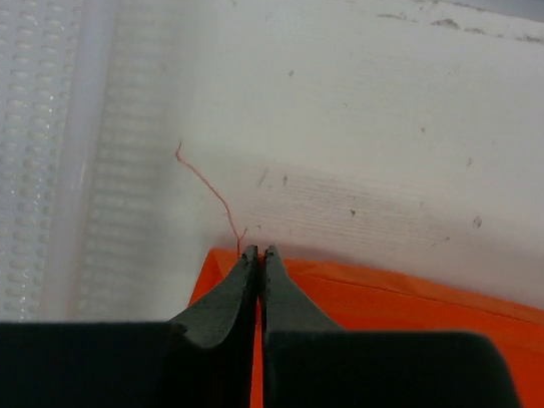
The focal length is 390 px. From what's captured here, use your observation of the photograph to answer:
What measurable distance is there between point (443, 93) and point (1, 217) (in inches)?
12.64

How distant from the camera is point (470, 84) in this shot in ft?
0.946

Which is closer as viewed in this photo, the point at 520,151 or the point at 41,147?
the point at 41,147

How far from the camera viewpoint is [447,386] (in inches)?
1.24

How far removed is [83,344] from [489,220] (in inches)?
12.48

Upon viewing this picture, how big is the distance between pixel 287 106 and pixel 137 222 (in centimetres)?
13.1

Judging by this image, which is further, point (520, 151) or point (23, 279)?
point (520, 151)

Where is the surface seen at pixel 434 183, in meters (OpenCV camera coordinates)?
(0.121, -0.015, 0.288)

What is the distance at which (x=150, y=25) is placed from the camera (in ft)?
0.873

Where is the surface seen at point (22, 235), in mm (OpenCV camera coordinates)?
(-167, 21, 262)

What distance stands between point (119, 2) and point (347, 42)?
0.158 metres

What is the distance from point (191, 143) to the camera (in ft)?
0.890

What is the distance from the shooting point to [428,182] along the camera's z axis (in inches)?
11.33

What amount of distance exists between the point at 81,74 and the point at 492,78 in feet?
0.968

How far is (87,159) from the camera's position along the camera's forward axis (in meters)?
0.265

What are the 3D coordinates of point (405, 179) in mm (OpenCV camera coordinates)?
(98, -18, 286)

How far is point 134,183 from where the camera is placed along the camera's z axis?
0.881ft

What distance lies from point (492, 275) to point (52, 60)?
35.1cm

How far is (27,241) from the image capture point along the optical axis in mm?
262

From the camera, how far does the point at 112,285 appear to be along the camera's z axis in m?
0.269
